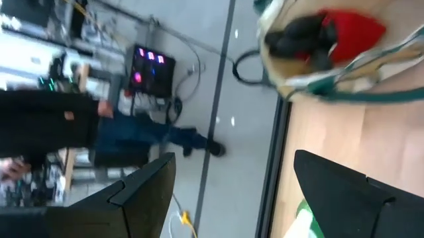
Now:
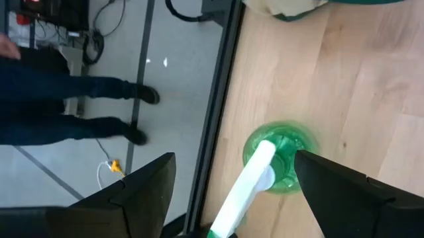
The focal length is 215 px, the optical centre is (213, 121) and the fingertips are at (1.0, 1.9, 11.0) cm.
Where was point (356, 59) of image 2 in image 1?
[399, 135]
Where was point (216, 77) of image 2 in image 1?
[273, 141]
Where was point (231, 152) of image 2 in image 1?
[288, 216]
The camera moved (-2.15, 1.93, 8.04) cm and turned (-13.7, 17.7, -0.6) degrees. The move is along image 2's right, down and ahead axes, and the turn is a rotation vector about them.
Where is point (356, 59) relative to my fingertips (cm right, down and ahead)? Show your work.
Match in image 1: (399, 135)
Lens distortion: small
Without the rotation = (399, 135) rotated by (13.7, -17.7, 0.6) degrees = (306, 86)
Shift in x = 306 − 356 = -50 px
Pixels from centre = 306 − 213 = 93 px
Depth = (focal length × move right − pixels from centre × move ahead) ÷ shift = (215 × (-2.15) − 93 × 8.04) ÷ (-50) = (-462.25 − 747.72) ÷ (-50) = -1209.97 ÷ (-50) = 24.2 cm
Right of the camera ≈ 16.3 cm
Down from the camera ≈ -7.1 cm
From the fingertips = (right, down, depth) − fingertips = (16.3, -7.1, 24.2) − (1.0, 1.9, 11.0) = (15.3, -9.0, 13.2) cm
If I closed now, would that point be between the fingertips? no
